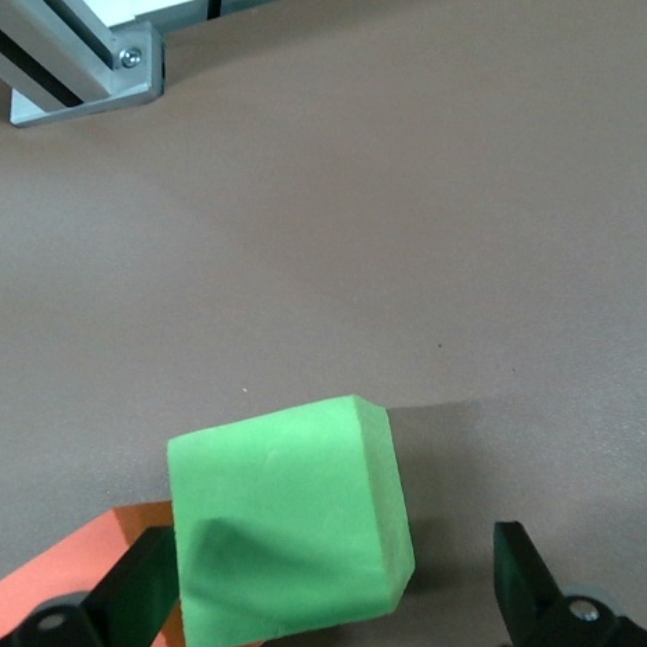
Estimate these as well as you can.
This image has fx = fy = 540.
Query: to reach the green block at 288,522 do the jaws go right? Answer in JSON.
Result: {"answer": false}
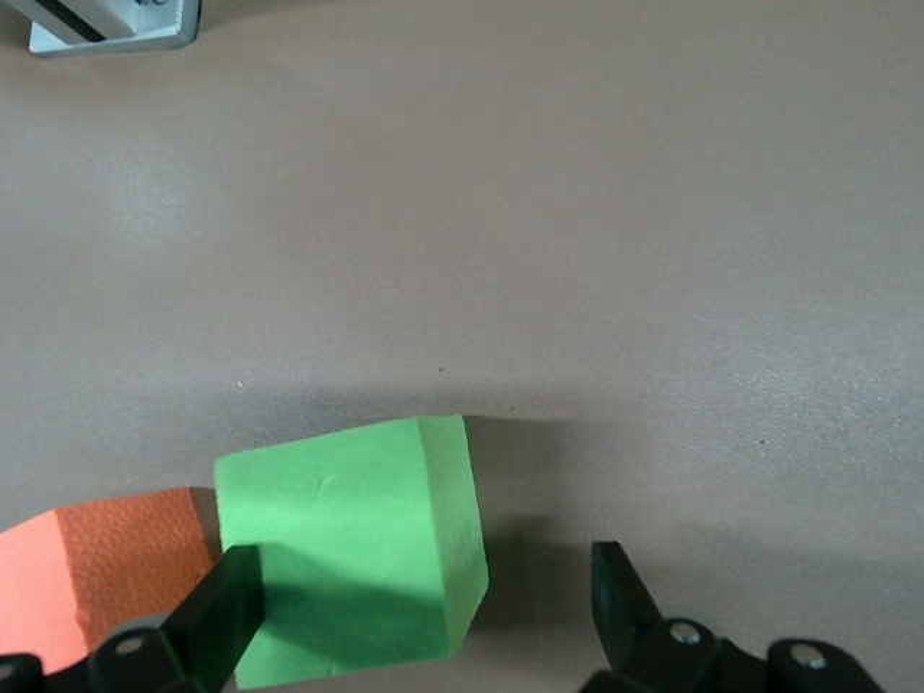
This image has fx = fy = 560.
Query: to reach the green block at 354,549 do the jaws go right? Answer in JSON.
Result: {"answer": false}
